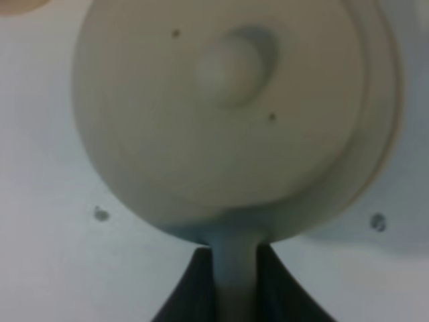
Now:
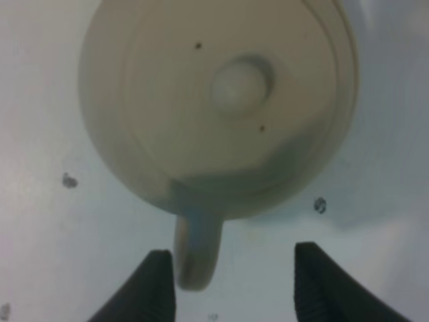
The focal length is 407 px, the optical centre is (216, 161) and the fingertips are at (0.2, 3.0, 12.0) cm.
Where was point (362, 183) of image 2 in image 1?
out of view
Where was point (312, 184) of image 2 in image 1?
[366, 198]
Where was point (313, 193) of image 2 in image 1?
[368, 208]
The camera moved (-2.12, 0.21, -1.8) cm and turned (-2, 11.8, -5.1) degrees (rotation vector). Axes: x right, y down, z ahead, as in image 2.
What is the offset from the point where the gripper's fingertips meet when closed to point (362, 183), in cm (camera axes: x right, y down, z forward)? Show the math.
In image 1: out of view, so can't triangulate
Estimated depth ≈ 19.1 cm
Right of the camera = (x - centre x) * depth / focal length = (362 - 216) * 19.1 / 407 = 6.9 cm
Down from the camera = (y - centre y) * depth / focal length = (183 - 161) * 19.1 / 407 = 1.0 cm
From the fingertips = (right, down, depth) - fingertips = (6.9, 1.0, 19.1) - (0.2, 3.0, 12.0) = (6.7, -2.0, 7.1) cm
Between the fingers? no
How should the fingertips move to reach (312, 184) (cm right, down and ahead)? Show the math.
In image 1: (366, 198)
Lens distortion: small
Without the rotation = (366, 198) rotated by (2, -11.8, 5.1) degrees = (273, 191)
Parallax in x = 273 - 312 = -39 px
Pixels from centre = 273 - 216 = 57 px
Depth = (focal length * move right - pixels from centre * move ahead) / parallax = (407 * (-2.12) - 57 * (-1.8)) / (-39) = (-862.84 - (-102.6)) / (-39) = -760.24 / (-39) = 19.5 cm
Right of the camera = (x - centre x) * depth / focal length = (312 - 216) * 19.5 / 407 = 4.6 cm
Down from the camera = (y - centre y) * depth / focal length = (184 - 161) * 19.5 / 407 = 1.1 cm
From the fingertips = (right, down, depth) - fingertips = (4.6, 1.1, 19.5) - (0.2, 3.0, 12.0) = (4.4, -1.9, 7.5) cm
Between the fingers? no
